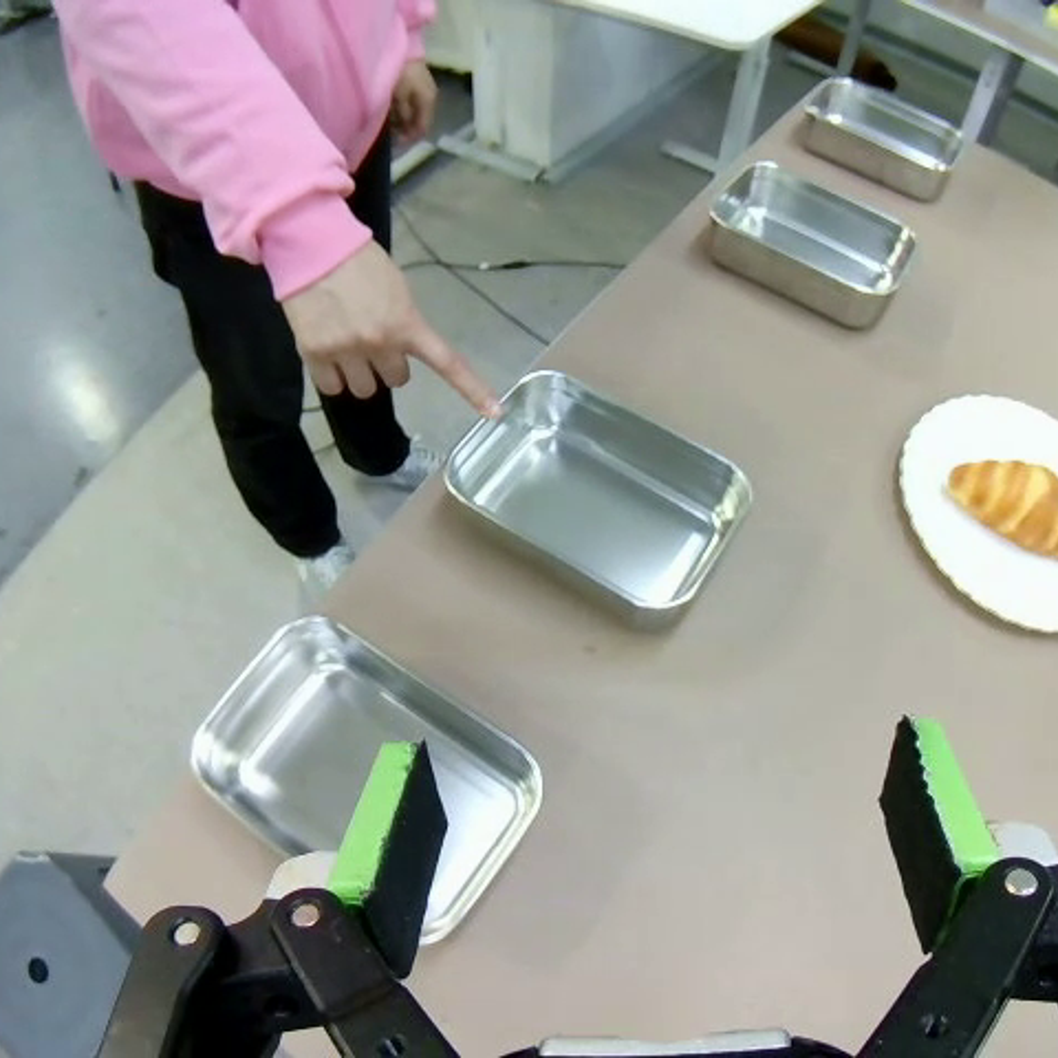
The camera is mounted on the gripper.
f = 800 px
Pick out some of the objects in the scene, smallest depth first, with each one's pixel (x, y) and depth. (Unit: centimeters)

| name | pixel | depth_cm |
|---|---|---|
| rectangular metal tray | [292, 746] | 46.2 |
| rectangular metal tray | [629, 510] | 56.8 |
| rectangular metal tray | [838, 256] | 73.2 |
| rectangular metal tray | [873, 133] | 84.7 |

